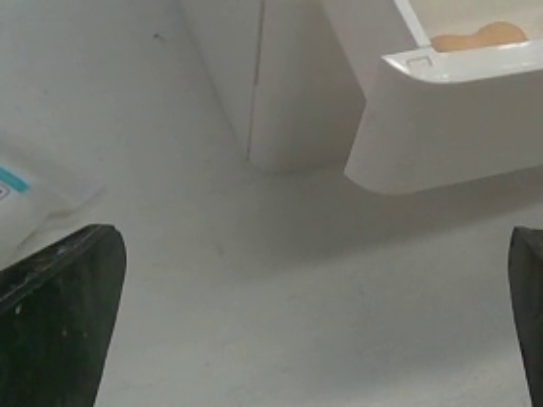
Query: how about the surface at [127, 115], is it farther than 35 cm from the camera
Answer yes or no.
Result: yes
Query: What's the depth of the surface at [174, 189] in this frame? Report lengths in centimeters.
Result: Close to 48.8 cm.
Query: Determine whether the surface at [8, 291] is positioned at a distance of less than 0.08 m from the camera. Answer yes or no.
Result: no
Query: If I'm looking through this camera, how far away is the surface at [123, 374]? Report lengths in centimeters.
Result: It's 42.3 cm away.
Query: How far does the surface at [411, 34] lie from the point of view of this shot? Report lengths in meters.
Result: 0.266 m or so.
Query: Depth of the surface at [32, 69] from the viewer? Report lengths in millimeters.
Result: About 532 mm from the camera.
